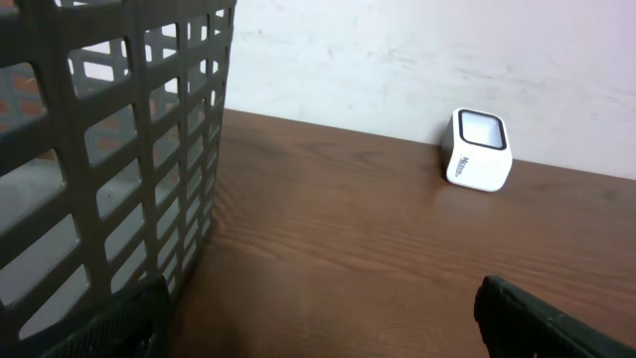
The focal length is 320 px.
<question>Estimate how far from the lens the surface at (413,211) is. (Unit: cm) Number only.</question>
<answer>42.0</answer>
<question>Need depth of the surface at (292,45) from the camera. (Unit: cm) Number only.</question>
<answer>53.9</answer>
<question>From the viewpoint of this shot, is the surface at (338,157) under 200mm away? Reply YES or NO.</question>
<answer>NO</answer>
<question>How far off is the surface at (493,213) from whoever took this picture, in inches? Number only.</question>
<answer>17.7</answer>
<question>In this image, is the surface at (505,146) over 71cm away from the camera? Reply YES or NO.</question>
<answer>NO</answer>
